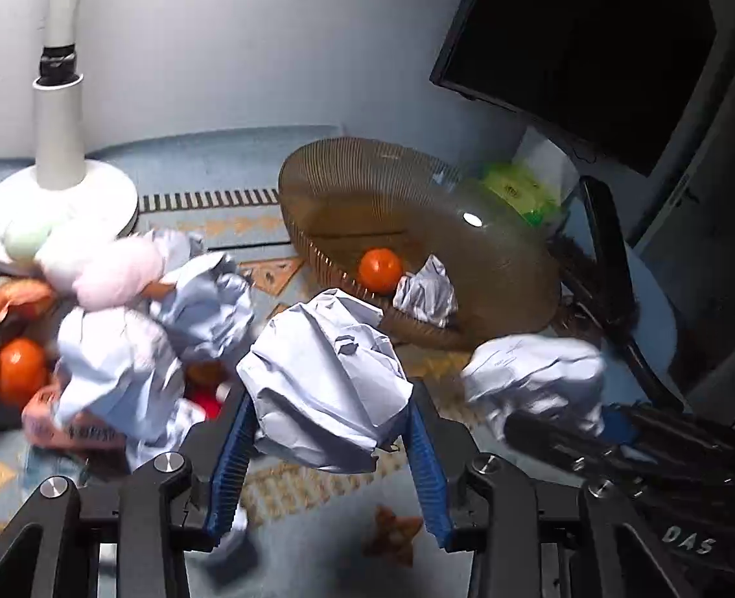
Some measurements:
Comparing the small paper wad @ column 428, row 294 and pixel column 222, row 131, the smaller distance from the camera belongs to the small paper wad @ column 428, row 294.
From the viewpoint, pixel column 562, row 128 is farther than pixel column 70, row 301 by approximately 34.2 cm.
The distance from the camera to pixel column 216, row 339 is 18.7 cm.
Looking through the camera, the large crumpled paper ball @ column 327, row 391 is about 10.9 cm away.
